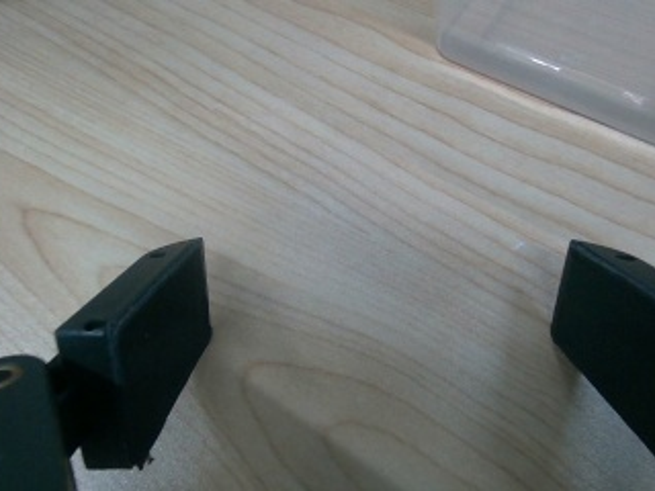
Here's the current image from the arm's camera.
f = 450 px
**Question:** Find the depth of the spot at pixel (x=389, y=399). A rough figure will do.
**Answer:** 10 centimetres.

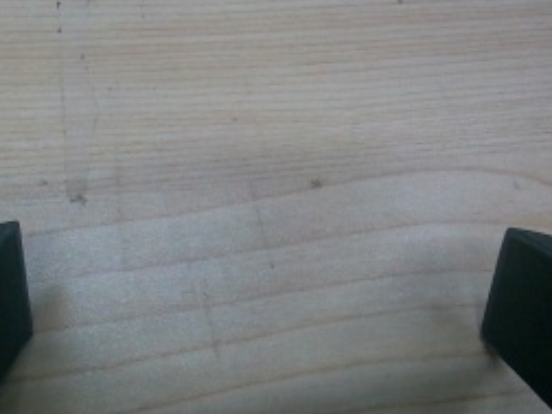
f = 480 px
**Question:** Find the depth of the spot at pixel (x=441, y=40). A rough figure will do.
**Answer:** 14 centimetres.

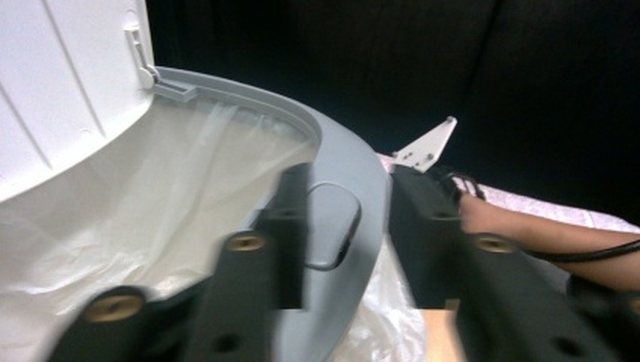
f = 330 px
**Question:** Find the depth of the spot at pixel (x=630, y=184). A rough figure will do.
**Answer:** 116 centimetres.

